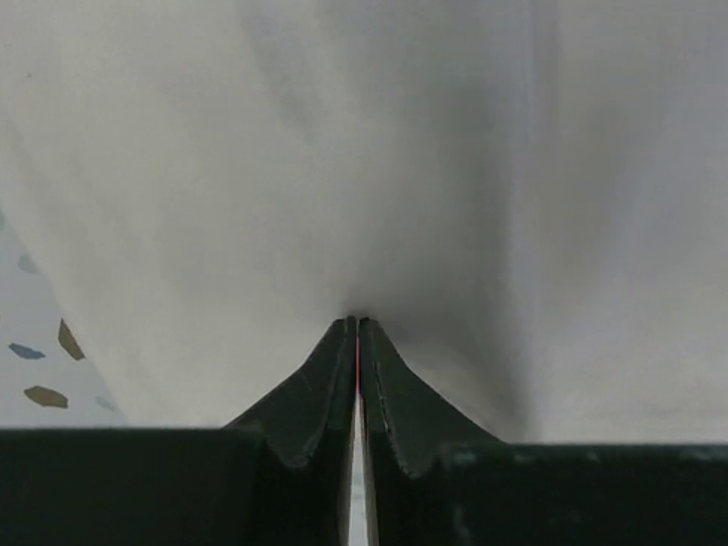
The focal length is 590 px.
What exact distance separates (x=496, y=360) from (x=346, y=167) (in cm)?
6.9

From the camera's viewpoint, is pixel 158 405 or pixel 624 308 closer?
pixel 624 308

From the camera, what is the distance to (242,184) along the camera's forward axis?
0.135 meters

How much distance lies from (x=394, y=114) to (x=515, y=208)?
3.4 centimetres

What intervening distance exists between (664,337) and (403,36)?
0.099 meters

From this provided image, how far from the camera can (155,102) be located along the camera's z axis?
4.90 inches

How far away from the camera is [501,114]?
0.379 feet

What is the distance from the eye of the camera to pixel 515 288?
0.474ft

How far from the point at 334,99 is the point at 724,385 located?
126 millimetres

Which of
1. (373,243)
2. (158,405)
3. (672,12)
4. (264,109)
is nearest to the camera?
(672,12)

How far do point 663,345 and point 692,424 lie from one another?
3.5 cm

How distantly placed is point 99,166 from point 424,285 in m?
0.084

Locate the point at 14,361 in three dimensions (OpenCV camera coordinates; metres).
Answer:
(-0.118, 0.030, 0.196)

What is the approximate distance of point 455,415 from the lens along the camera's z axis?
84 millimetres

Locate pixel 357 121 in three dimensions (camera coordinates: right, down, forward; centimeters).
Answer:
(-0.1, -3.1, 12.1)

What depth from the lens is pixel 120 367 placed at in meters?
0.189

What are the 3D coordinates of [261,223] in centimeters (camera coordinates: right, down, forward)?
(-2.5, -1.2, 14.2)

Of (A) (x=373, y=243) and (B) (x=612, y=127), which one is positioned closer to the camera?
(B) (x=612, y=127)

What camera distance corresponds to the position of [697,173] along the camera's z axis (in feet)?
0.386

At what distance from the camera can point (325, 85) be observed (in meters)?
0.117

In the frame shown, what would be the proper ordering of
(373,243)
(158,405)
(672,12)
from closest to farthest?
(672,12) → (373,243) → (158,405)

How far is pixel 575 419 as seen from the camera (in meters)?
0.172

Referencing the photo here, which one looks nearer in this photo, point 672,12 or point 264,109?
point 672,12
